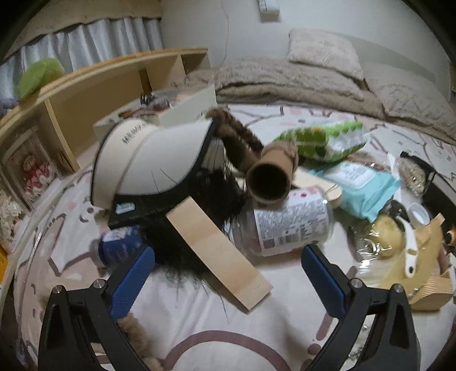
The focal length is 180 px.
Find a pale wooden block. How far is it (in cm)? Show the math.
Pixel: (218, 252)
Opposite edges: (205, 265), (231, 242)
Size in pixels = sqrt((231 - 205)**2 + (265 - 242)**2) = 35 px
Physical size ~ 3.2 cm
Depth = focal length * physical size / size in pixels = 180 * 3.2 / 35 = 16.5 cm
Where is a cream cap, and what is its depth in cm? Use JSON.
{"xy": [148, 163], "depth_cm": 19.7}
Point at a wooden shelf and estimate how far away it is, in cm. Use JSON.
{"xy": [94, 88], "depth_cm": 49.3}
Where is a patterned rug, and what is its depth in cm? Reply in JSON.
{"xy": [199, 322], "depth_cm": 13.5}
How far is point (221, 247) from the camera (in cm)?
15.7
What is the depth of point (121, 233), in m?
0.169
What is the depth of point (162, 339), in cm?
12.0
